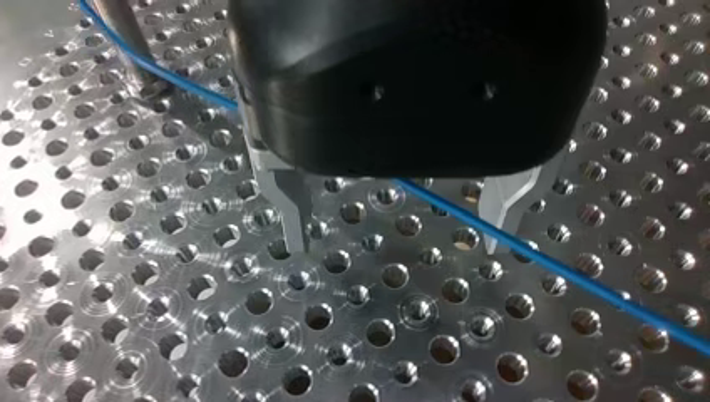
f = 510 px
closest between the spot at pixel x=454, y=305 and the spot at pixel x=221, y=41 = The spot at pixel x=454, y=305
closest between the spot at pixel x=161, y=25 and the spot at pixel x=4, y=185 = The spot at pixel x=4, y=185
the spot at pixel x=623, y=263 camera distance = 7 inches
the spot at pixel x=625, y=258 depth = 7 inches
